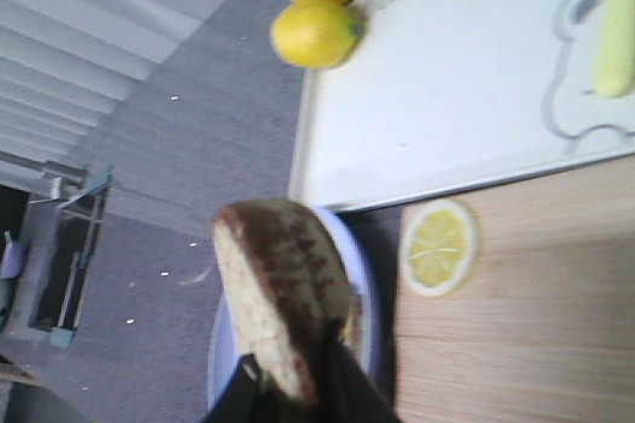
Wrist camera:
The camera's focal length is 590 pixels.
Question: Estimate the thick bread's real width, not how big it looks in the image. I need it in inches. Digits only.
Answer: 0.9

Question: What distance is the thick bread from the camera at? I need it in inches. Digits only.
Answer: 4.1

